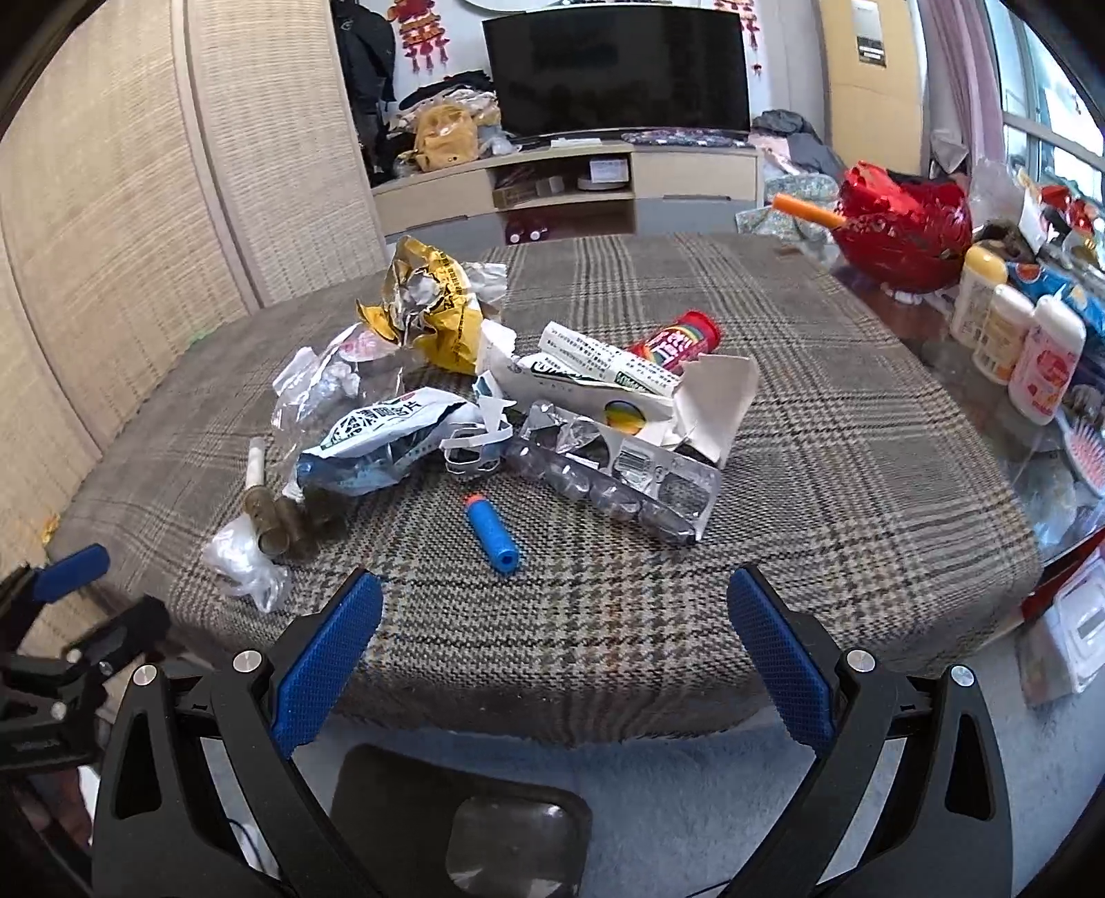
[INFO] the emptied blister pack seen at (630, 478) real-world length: 94 mm.
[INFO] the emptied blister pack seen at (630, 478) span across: 37 mm.
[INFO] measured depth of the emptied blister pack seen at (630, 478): 191 mm.
